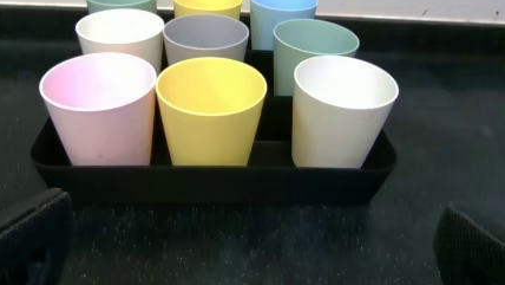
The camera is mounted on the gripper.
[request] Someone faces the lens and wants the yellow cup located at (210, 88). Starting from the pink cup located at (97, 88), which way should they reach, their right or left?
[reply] left
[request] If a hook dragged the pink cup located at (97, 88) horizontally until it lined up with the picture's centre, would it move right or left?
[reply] right
